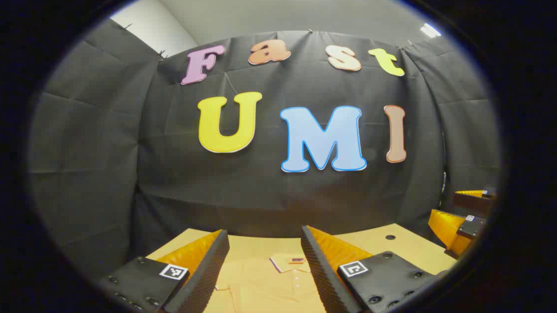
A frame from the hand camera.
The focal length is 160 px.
depth to the surface at (393, 160) (mm): 652
greater camera distance (the surface at (328, 98), the surface at (317, 259)): surface at (328, 98)
viewer distance to the surface at (332, 60) (mm): 738
the surface at (240, 111) depth (mm): 780
the surface at (335, 249)/the surface at (161, 179) closer to camera: surface at (335, 249)
point-to-point distance the surface at (332, 60)–the surface at (161, 179) (mm): 1296
3D distance between the surface at (240, 111) and the surface at (328, 98) (mm): 458
